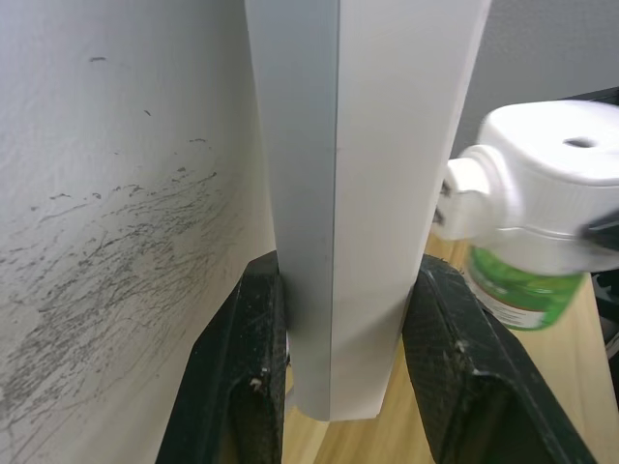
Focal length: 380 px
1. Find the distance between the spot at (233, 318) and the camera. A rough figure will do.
about 0.07 m
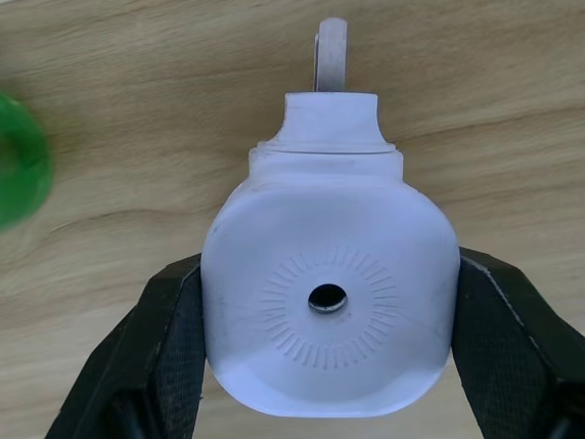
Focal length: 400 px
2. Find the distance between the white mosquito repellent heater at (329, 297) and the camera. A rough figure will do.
about 0.09 m
